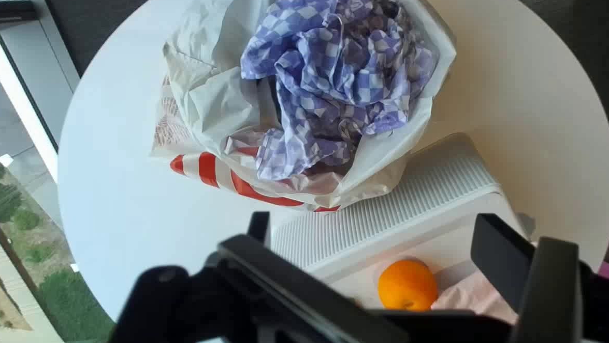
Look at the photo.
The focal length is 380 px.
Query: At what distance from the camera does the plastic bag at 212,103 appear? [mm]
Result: 448 millimeters.
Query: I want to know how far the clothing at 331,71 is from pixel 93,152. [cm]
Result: 48.5 centimeters.
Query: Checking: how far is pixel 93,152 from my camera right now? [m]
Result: 0.664 meters.
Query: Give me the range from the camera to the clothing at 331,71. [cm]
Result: 39.3 centimeters.
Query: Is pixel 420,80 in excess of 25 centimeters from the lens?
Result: Yep.
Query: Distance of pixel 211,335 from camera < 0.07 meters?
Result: Nope.
